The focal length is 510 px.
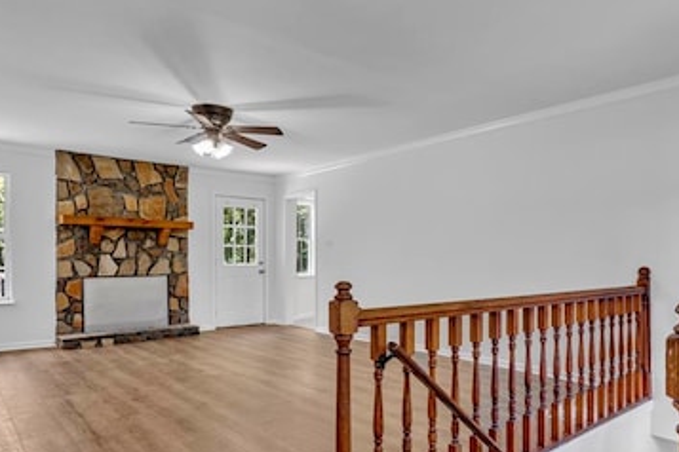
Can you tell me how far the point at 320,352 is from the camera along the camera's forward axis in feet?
18.9

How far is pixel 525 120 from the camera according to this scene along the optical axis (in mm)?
4552

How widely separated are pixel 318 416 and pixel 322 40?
2.41 metres

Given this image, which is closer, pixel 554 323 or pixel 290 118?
pixel 554 323

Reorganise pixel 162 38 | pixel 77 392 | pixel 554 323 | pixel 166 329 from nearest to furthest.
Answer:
pixel 554 323, pixel 162 38, pixel 77 392, pixel 166 329

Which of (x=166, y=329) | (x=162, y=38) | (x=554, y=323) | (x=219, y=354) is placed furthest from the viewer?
(x=166, y=329)

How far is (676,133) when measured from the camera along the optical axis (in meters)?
3.49

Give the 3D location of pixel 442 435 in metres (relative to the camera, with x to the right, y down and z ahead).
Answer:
(0.61, 1.24, 2.88)

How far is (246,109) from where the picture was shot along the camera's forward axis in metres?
4.55

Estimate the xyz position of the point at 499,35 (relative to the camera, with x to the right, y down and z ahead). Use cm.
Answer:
(95, -111, 298)

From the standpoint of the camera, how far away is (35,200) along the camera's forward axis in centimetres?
640

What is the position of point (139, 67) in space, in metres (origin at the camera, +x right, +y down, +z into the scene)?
(-1.30, -1.05, 3.69)

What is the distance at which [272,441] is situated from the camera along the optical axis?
2.98 meters

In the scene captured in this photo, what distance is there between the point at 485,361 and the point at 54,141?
204 inches

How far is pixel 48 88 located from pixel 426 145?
135 inches

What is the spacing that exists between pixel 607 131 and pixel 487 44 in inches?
59.8

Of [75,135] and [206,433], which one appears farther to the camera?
[75,135]

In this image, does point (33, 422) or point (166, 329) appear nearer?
point (33, 422)

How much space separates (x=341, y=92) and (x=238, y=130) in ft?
2.86

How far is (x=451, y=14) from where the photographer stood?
9.05 feet

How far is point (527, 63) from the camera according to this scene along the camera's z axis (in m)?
3.37

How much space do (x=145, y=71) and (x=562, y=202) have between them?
3341 mm

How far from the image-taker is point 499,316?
2.46 metres
